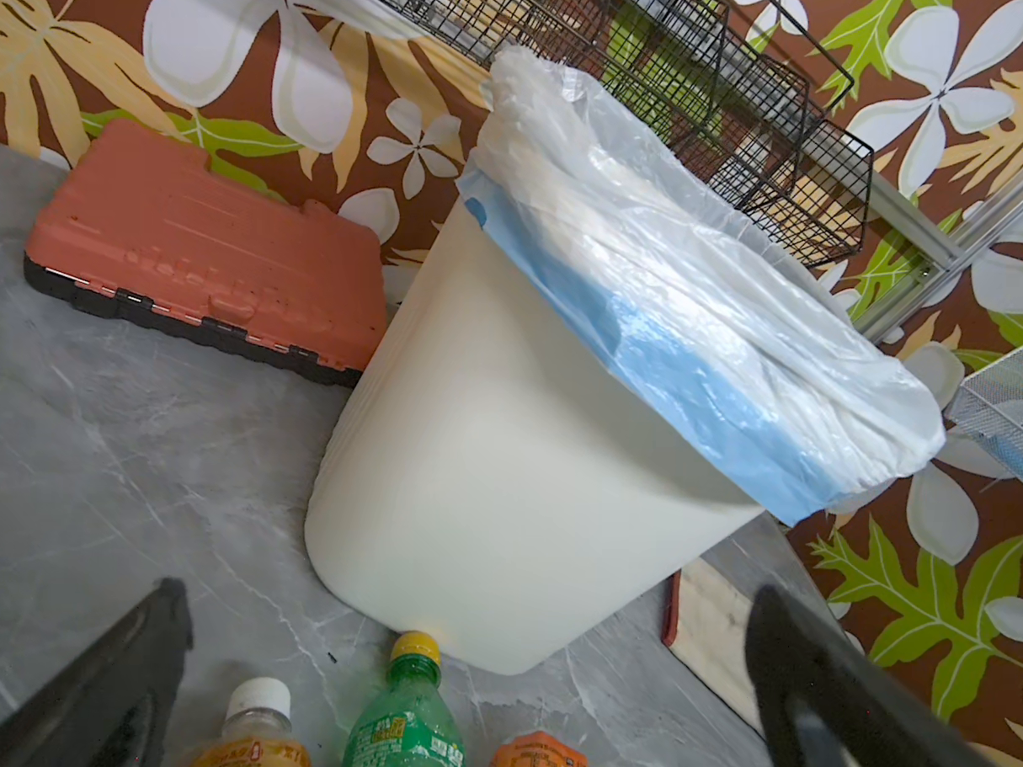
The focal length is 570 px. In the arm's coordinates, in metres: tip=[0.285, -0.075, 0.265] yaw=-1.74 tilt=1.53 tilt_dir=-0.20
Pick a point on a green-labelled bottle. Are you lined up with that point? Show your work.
Green-labelled bottle: at (402, 758)
Where the gripper would land if it went straight down: below the picture
Gap right in the picture ≈ 0.095 m
Gap up in the picture ≈ 0.077 m
Picture right, in the arm's axes = (cos(yaw), sin(yaw)) = (cos(-1.74), sin(-1.74)) = (-0.168, -0.986)
Picture up, in the arm's axes = (-sin(yaw), cos(yaw)) = (0.986, -0.168)
Move = gap right × picture right + gap up × picture up = 0.095 × (-0.168, -0.986) + 0.077 × (0.986, -0.168) = (0.060, -0.107) m
Goal = tip + move = (0.285, -0.075) + (0.060, -0.107) = (0.345, -0.182) m
Length of the move = √(0.060² + (-0.107)²) = 0.123 m
Lined up (within 0.02 m)? 0.123 ≥ 0.02, so no
